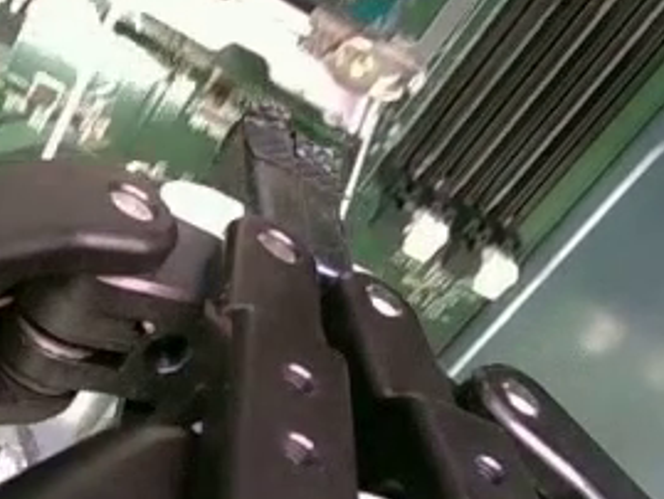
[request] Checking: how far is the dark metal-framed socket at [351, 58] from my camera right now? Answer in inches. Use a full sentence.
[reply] The distance between the lens and the dark metal-framed socket at [351, 58] is 8.5 inches.
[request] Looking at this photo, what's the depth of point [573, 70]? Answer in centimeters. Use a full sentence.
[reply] In this image, the depth of point [573, 70] is roughly 22.5 centimeters.
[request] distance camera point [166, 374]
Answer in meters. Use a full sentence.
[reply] From the lens, point [166, 374] is about 0.113 meters away.
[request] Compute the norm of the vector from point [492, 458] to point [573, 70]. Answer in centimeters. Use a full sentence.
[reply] A string stretched from point [492, 458] to point [573, 70] would measure 14.4 centimeters.
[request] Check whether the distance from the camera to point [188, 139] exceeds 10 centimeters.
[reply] yes
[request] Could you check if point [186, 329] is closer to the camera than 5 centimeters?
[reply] no
